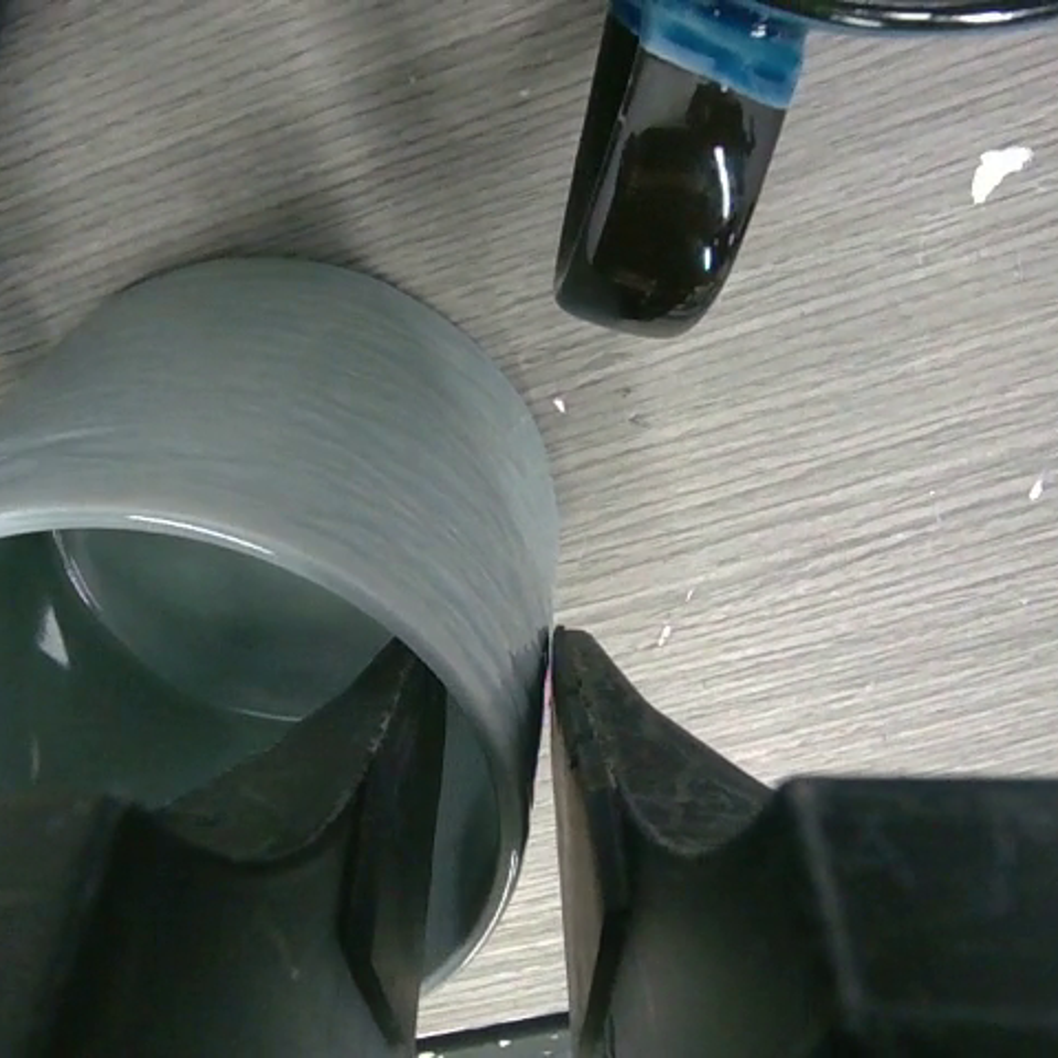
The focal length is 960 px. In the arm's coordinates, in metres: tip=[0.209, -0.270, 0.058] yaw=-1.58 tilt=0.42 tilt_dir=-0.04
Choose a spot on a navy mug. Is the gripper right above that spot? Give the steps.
Navy mug: at (699, 56)
Spot straight below the gripper: (492, 649)
Error right in the picture ≈ 0.018 m
Error up in the picture ≈ 0.082 m
Picture right, in the arm's axes = (cos(yaw), sin(yaw)) = (cos(-1.58), sin(-1.58)) = (-0.009, -1.000)
Picture up, in the arm's axes = (-sin(yaw), cos(yaw)) = (1.000, -0.009)
Move = error right × picture right + error up × picture up = 0.018 × (-0.009, -1.000) + 0.082 × (1.000, -0.009) = (0.082, -0.019) m
Target = tip + move = (0.209, -0.270) + (0.082, -0.019) = (0.291, -0.289) m
Length of the move = √(0.082² + (-0.019)²) = 0.084 m
Lined up (within 0.02 m)? 0.084 ≥ 0.02, so no
